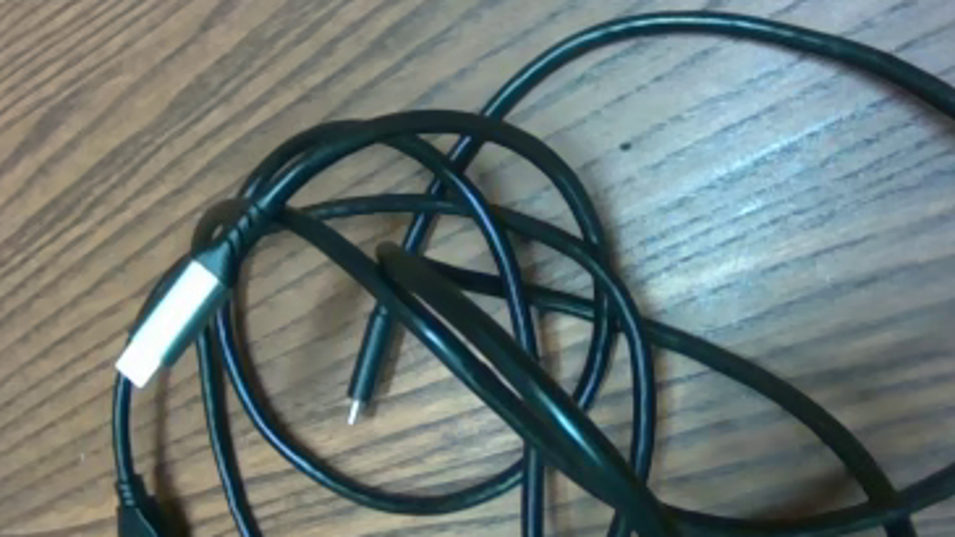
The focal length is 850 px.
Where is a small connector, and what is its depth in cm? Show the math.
Pixel: (168, 328)
Edges: (131, 378), (214, 270)
Span in pixels = sqrt((214 - 131)^2 + (378 - 270)^2) = 136 px
True span: about 2.8 cm
Depth = focal length * true span / span in pixels = 850 * 2.8 / 136 = 17.5 cm
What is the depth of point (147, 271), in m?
0.254
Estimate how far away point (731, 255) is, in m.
0.190
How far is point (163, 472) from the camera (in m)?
0.255
